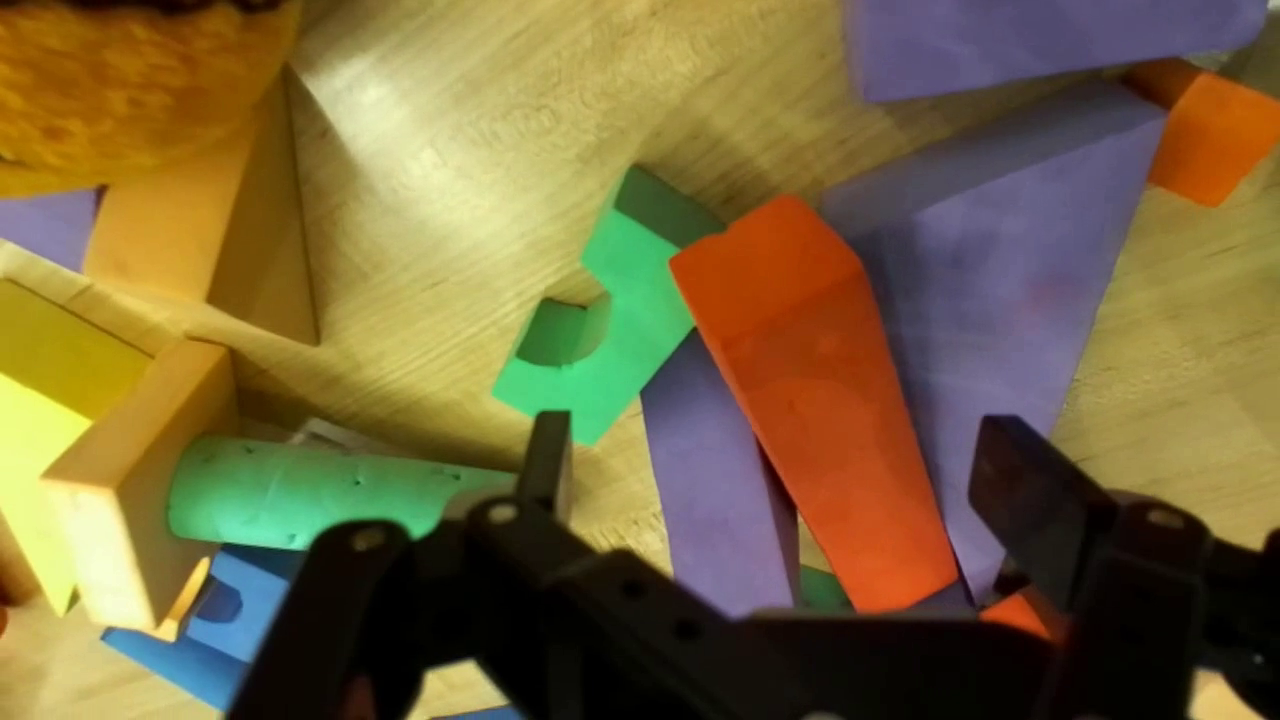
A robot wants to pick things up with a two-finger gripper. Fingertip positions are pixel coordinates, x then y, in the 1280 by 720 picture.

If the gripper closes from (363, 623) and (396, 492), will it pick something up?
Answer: No

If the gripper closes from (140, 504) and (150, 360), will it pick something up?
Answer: No

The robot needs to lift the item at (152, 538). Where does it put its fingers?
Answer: [[204, 582], [208, 437]]

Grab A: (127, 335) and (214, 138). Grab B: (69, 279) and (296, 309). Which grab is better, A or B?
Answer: B

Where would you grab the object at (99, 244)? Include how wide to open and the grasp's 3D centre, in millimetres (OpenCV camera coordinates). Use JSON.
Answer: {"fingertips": [[62, 264], [289, 263]], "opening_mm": 73, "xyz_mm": [-132, -27, 207]}

